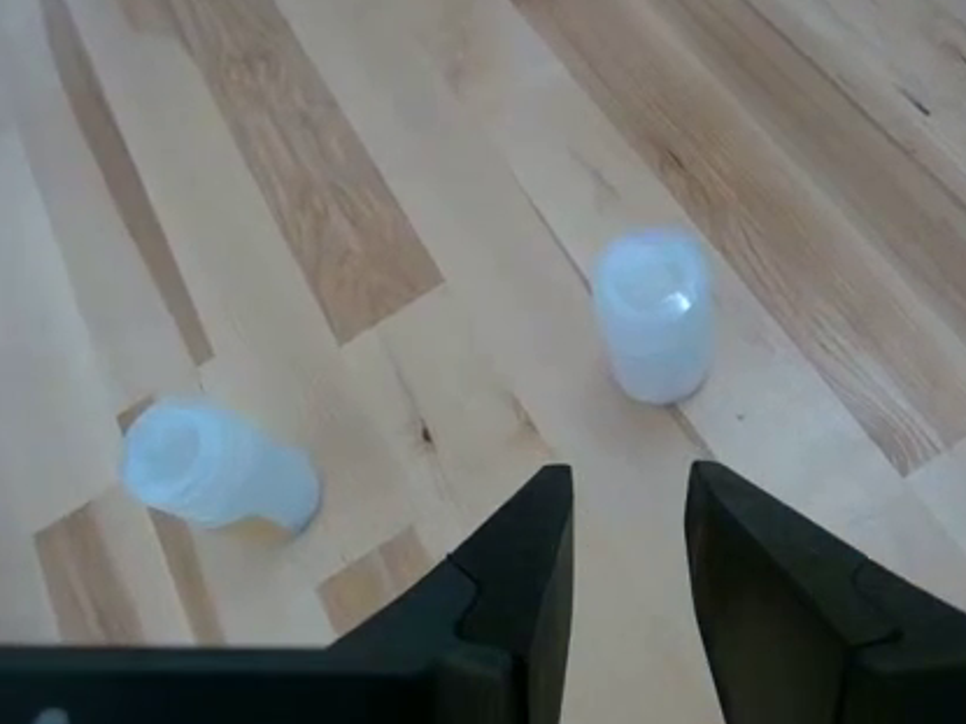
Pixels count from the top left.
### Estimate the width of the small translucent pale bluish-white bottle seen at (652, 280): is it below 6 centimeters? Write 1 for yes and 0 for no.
1

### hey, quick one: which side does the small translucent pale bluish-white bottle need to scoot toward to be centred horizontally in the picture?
left

